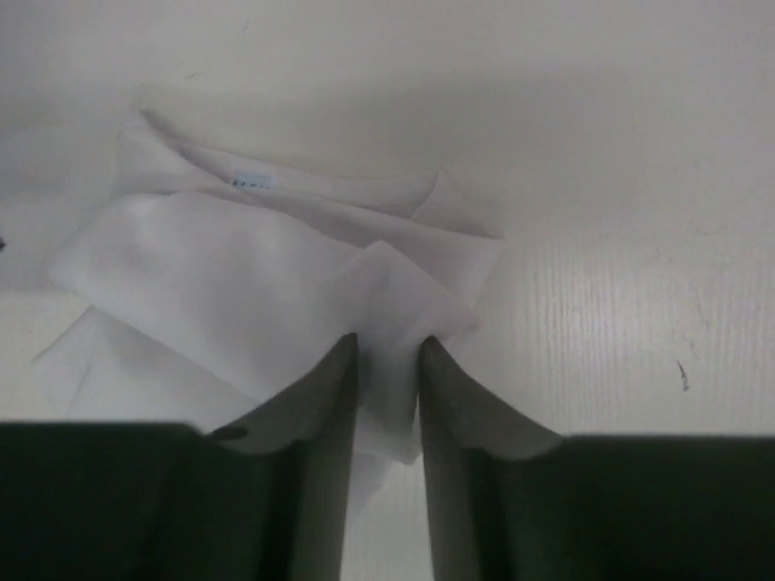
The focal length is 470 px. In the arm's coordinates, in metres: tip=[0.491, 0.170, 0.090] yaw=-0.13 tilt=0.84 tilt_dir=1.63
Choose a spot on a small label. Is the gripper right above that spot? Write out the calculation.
Small label: at (244, 178)
Spot straight below the gripper: (389, 348)
Offset right in the image ≈ -0.088 m
Offset up in the image ≈ 0.071 m
Image right, in the arm's axes = (cos(yaw), sin(yaw)) = (cos(-0.13), sin(-0.13)) = (0.992, -0.130)
Image up, in the arm's axes = (-sin(yaw), cos(yaw)) = (0.130, 0.992)
Move = offset right × image right + offset up × image up = -0.088 × (0.992, -0.130) + 0.071 × (0.130, 0.992) = (-0.078, 0.082) m
Goal = tip + move = (0.491, 0.170) + (-0.078, 0.082) = (0.413, 0.252) m
Length of the move = √((-0.078)² + 0.082²) = 0.113 m
Lined up (within 0.02 m)? 0.113 ≥ 0.02, so no
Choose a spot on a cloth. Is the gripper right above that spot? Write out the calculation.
Cloth: at (227, 266)
Spot straight below the gripper: (389, 348)
Offset right in the image ≈ -0.066 m
Offset up in the image ≈ 0.027 m
Image right, in the arm's axes = (cos(yaw), sin(yaw)) = (cos(-0.13), sin(-0.13)) = (0.992, -0.130)
Image up, in the arm's axes = (-sin(yaw), cos(yaw)) = (0.130, 0.992)
Move = offset right × image right + offset up × image up = -0.066 × (0.992, -0.130) + 0.027 × (0.130, 0.992) = (-0.062, 0.035) m
Goal = tip + move = (0.491, 0.170) + (-0.062, 0.035) = (0.429, 0.205) m
Length of the move = √((-0.062)² + 0.035²) = 0.071 m
Lined up (within 0.02 m)? 0.071 ≥ 0.02, so no
